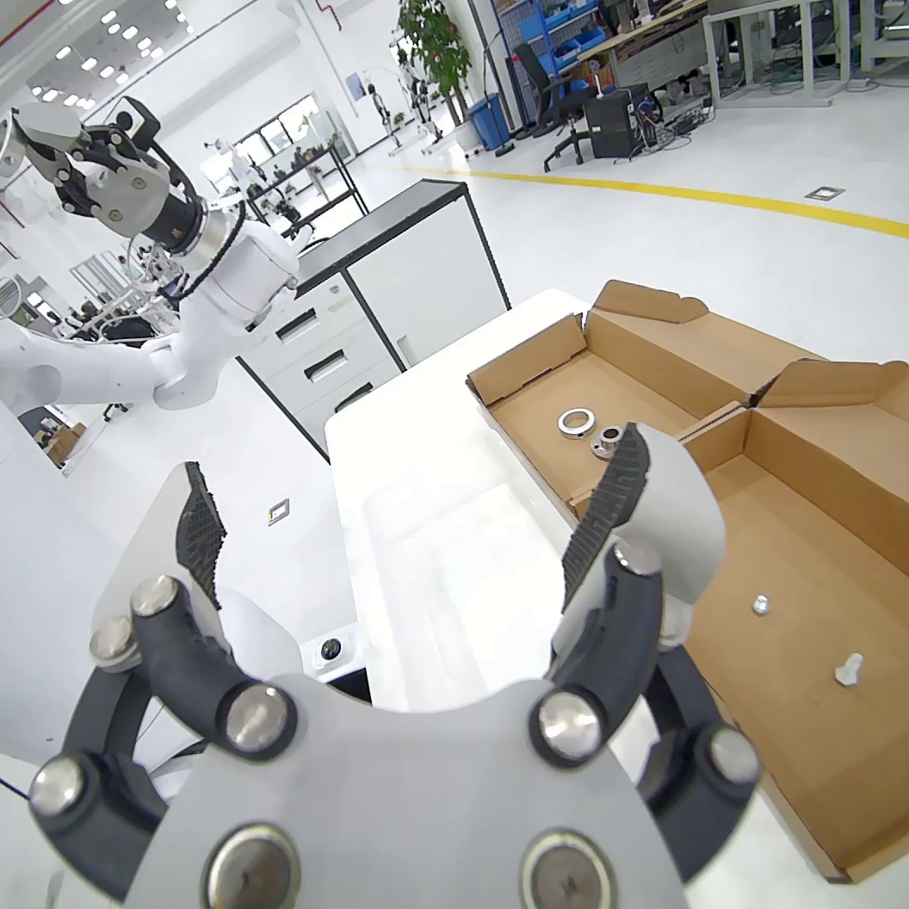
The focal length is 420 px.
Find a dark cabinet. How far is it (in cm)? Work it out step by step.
Location: (405, 256)
Endpoints: (268, 393), (480, 223)
Apparent size = √((480 − 268)² + (393 − 223)²) = 272 px
True size ≈ 71.4 cm
Depth = focal length × true size / apparent size = 420 × 71.4 / 272 = 110.3 cm
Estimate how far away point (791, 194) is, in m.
1.813
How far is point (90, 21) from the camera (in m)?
3.921
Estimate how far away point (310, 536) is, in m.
1.642
